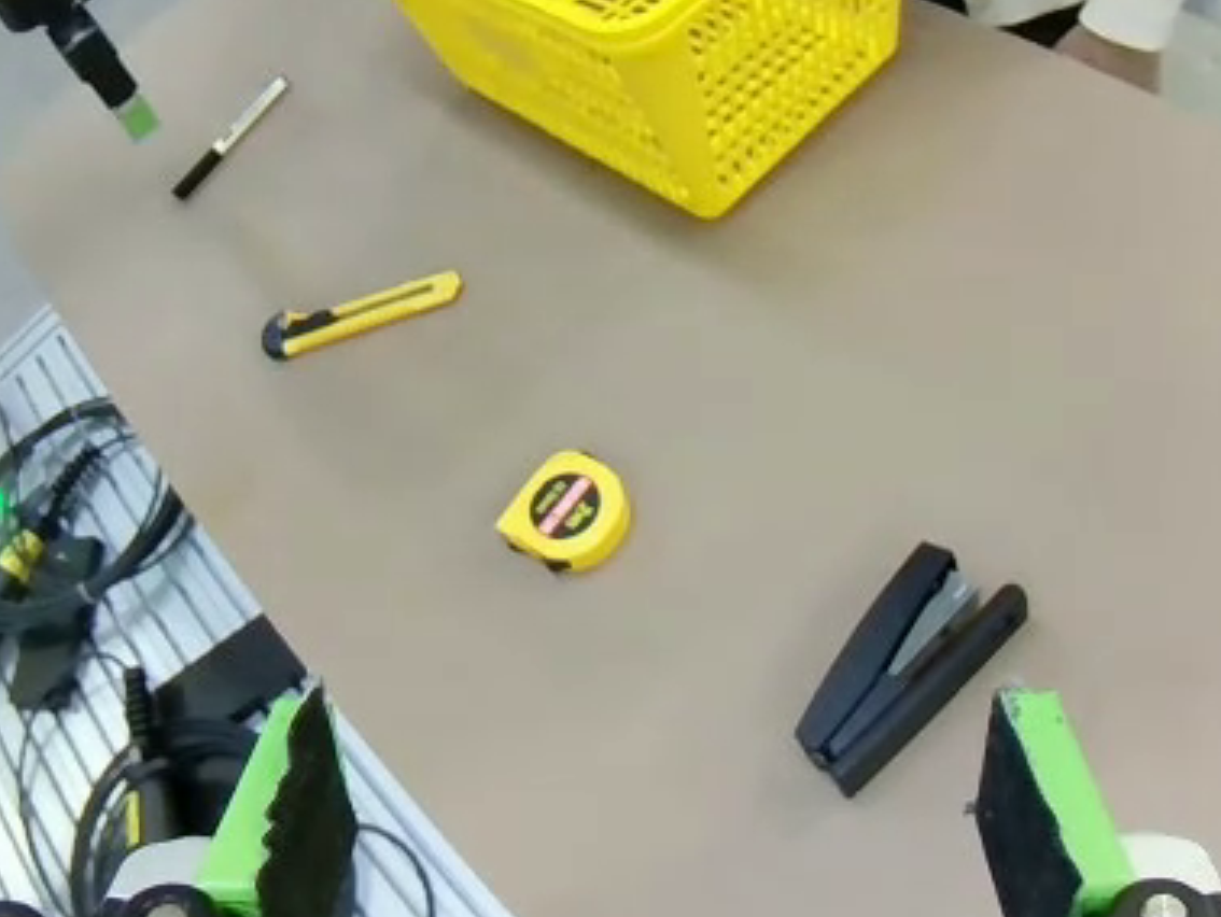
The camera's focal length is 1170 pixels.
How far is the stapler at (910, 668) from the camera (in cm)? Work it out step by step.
Physical span ≈ 5.3 cm
Edges: (860, 620), (944, 701)
Apparent span = √((944 − 860)² + (701 − 620)²) = 117 px
Depth = focal length × physical span / apparent span = 1170 × 5.3 / 117 = 53.0 cm
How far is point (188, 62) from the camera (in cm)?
102.4
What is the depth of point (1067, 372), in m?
0.591
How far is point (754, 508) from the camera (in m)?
0.599
